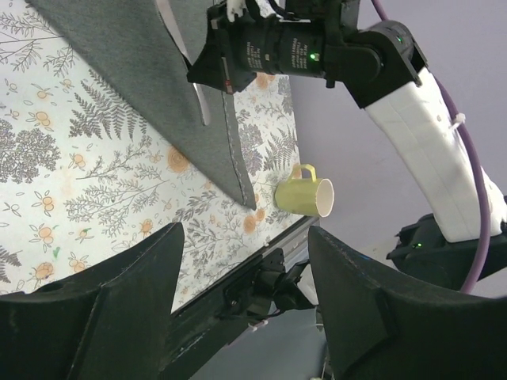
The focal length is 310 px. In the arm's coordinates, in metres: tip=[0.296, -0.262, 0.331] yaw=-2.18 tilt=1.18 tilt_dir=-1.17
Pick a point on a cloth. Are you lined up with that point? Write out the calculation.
Cloth: at (120, 36)
Spot straight below the gripper: (24, 212)
Offset right in the picture ~ 0.102 m
Offset up in the picture ~ 0.233 m
Picture right, in the arm's axes = (cos(yaw), sin(yaw)) = (cos(-2.18), sin(-2.18)) = (-0.572, -0.820)
Picture up, in the arm's axes = (-sin(yaw), cos(yaw)) = (0.820, -0.572)
Move = offset right * picture right + offset up * picture up = 0.102 * (-0.572, -0.820) + 0.233 * (0.820, -0.572) = (0.133, -0.217) m
New position = tip + move = (0.296, -0.262) + (0.133, -0.217) = (0.429, -0.479) m
Length of the move = sqrt(0.133**2 + (-0.217)**2) = 0.255 m
Lined up (within 0.02 m)? 0.255 >= 0.02, so no
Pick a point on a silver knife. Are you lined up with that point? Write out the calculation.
Silver knife: at (200, 93)
Spot straight below the gripper: (24, 212)
Offset right in the picture ~ 0.225 m
Offset up in the picture ~ 0.184 m
Picture right, in the arm's axes = (cos(yaw), sin(yaw)) = (cos(-2.18), sin(-2.18)) = (-0.572, -0.820)
Picture up, in the arm's axes = (-sin(yaw), cos(yaw)) = (0.820, -0.572)
Move = offset right * picture right + offset up * picture up = 0.225 * (-0.572, -0.820) + 0.184 * (0.820, -0.572) = (0.022, -0.290) m
New position = tip + move = (0.296, -0.262) + (0.022, -0.290) = (0.318, -0.552) m
Length of the move = sqrt(0.022**2 + (-0.290)**2) = 0.291 m
Lined up (within 0.02 m)? 0.291 >= 0.02, so no
